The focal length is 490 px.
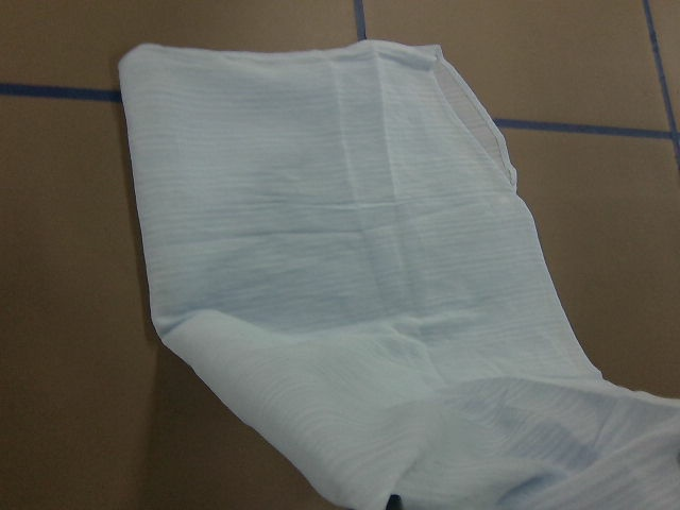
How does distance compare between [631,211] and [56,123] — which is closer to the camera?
[56,123]

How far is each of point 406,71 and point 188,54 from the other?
21.1cm

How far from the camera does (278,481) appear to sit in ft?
1.241

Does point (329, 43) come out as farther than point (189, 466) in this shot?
Yes

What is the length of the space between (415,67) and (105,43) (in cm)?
28.9

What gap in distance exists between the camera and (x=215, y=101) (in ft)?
1.399

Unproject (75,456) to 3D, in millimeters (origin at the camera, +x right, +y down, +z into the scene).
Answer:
(-185, 139, 345)

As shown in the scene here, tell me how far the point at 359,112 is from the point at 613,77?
0.332 m

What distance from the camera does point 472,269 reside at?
1.492ft

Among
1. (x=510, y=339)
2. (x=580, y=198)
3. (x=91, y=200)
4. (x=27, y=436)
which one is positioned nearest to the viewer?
(x=27, y=436)

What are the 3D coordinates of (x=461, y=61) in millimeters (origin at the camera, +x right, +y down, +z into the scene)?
(128, -208, 523)

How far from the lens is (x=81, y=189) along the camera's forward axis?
38.7 cm

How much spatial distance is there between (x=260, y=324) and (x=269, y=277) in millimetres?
38

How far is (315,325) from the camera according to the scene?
15.65 inches

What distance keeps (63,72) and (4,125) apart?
2.49 inches

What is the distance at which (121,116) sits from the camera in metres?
0.407

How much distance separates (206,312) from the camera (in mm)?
379

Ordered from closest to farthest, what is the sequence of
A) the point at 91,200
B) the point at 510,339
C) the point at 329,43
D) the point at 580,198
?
the point at 91,200, the point at 510,339, the point at 329,43, the point at 580,198

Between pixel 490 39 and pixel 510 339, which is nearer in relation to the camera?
pixel 510 339

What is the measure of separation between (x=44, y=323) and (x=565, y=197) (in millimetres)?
492

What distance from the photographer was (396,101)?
0.486 meters

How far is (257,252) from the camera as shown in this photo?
0.400 meters

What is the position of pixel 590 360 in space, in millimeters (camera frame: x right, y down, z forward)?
(243, 100, 481)
